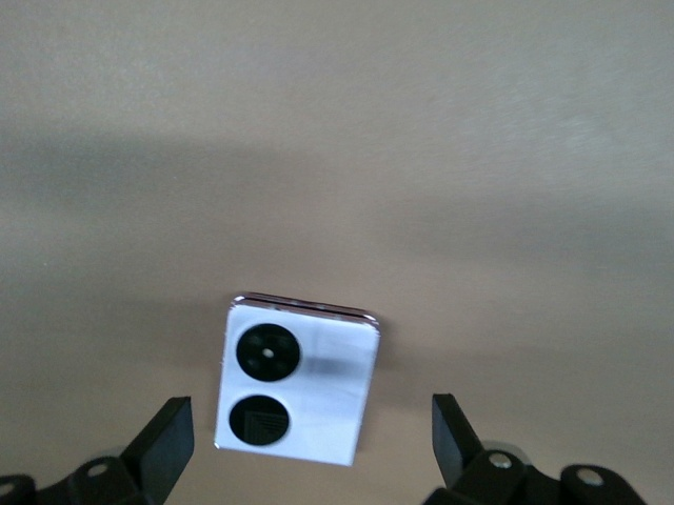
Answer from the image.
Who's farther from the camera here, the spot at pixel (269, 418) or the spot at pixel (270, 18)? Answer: spot at pixel (269, 418)
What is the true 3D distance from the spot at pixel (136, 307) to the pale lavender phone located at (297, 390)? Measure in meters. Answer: 0.097
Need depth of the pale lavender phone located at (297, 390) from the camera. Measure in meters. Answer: 0.203
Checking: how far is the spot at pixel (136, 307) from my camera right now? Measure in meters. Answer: 0.216
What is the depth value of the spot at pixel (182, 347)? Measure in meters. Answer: 0.220
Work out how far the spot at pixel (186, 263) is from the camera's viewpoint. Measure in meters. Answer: 0.209
